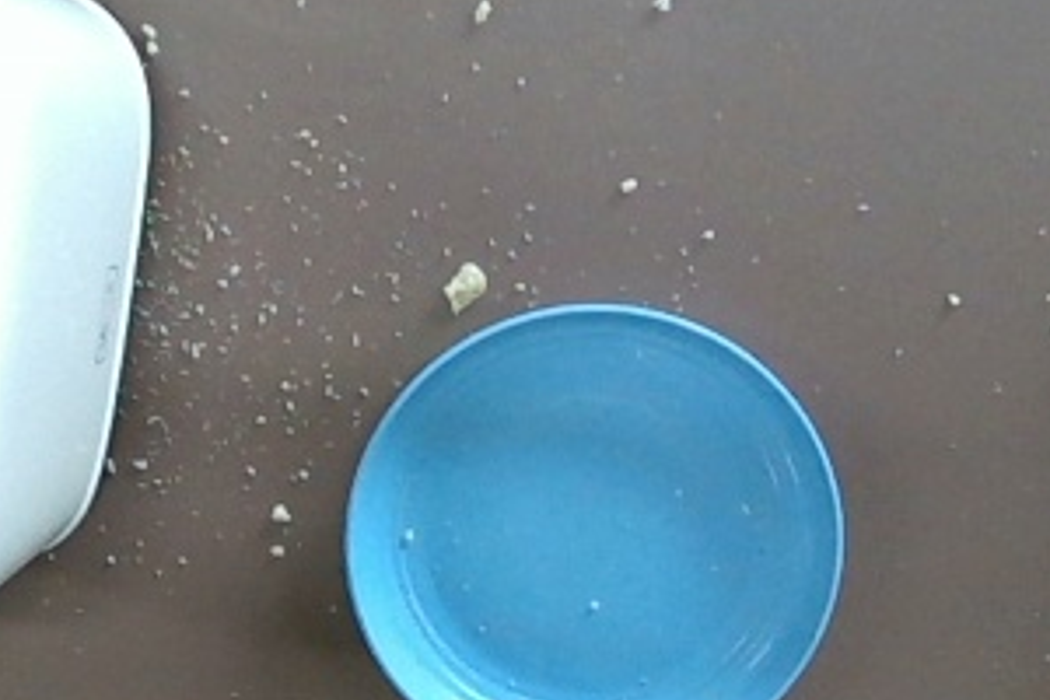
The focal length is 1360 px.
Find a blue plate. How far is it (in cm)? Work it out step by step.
Pixel: (600, 512)
Edge pixels: (348, 542), (841, 542)
Size in pixels = 841 - 348 = 493 px
Actual size ≈ 19.7 cm
Depth = focal length · actual size / size in pixels = 1360 · 19.7 / 493 = 54.3 cm
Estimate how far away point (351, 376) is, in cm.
55.4
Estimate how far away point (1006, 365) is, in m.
0.539
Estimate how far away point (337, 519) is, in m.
0.568
